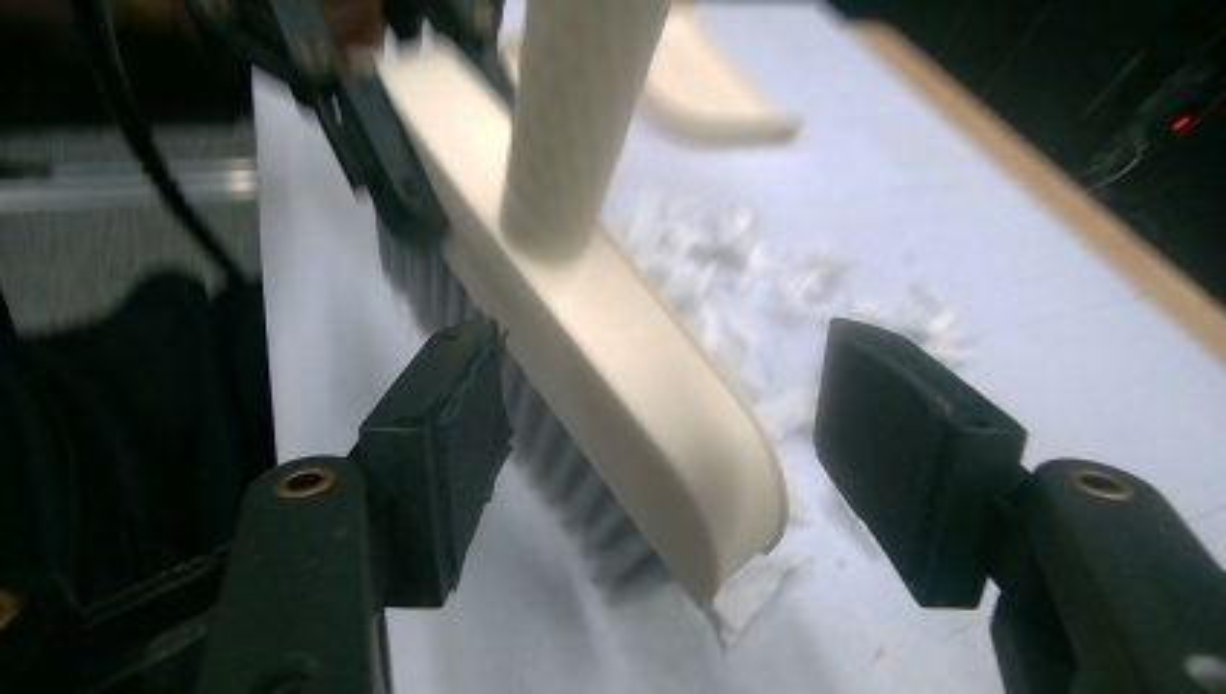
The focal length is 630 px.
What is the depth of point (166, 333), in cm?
28.3
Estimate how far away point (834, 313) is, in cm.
32.9
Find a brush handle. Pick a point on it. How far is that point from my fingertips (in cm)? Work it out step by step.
Where the fingertips would meet: pixel (661, 383), depth ~ 11.2 cm
Brush handle: pixel (588, 36), depth ~ 8.4 cm
Ahead = object depth - fingertip depth = 8.4 - 11.2 = -2.8 cm
Right of the fingertips ~ -1.2 cm
Down from the fingertips ~ -4.8 cm
Distance = sqrt(ahead**2 + right**2 + down**2) = sqrt((-2.8)**2 + (-1.2)**2 + (-4.8)**2) = 5.7 cm
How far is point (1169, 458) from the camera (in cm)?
31.2
